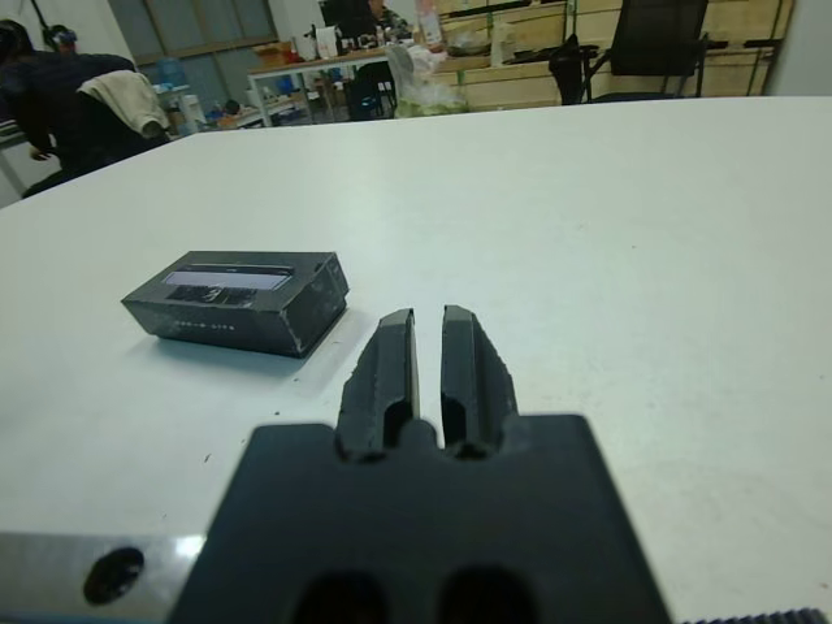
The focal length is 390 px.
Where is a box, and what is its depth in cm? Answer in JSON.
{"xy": [239, 300], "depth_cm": 19.5}
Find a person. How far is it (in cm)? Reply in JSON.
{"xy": [51, 92], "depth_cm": 145.2}
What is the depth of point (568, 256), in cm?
24.1
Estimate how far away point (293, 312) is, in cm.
18.9
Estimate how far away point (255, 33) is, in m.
3.939
